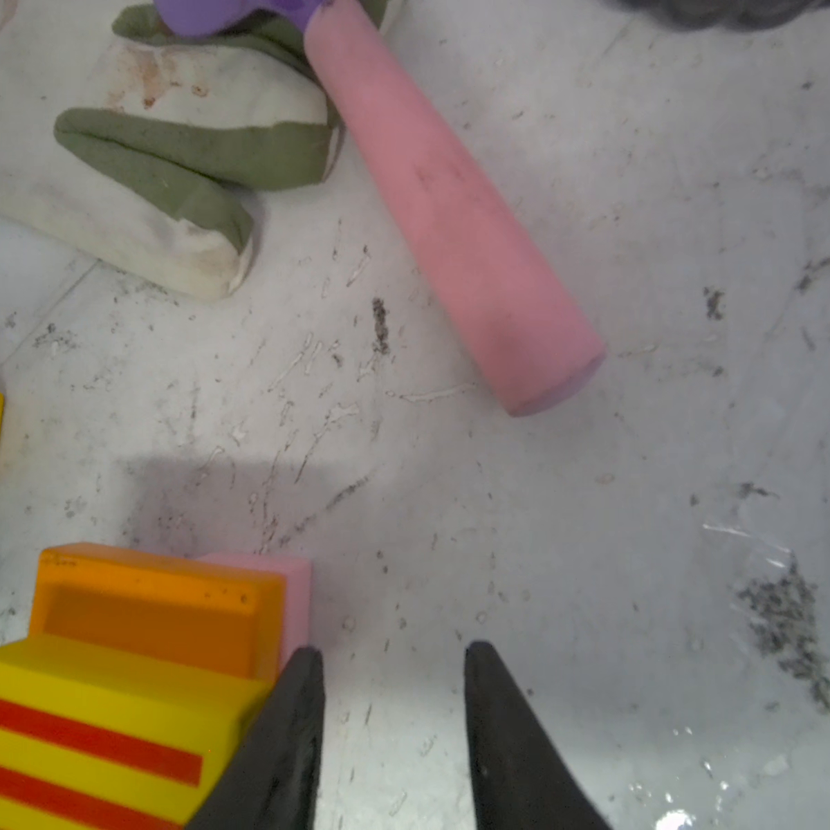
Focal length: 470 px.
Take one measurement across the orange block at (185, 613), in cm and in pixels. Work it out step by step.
Real size: about 5.9 cm
Endpoints: (36, 589), (281, 630)
Apparent size = sqrt((281 - 36)^2 + (630 - 589)^2) = 248 px
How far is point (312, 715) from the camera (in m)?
0.085
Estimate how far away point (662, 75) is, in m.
0.124
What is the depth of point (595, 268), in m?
0.122
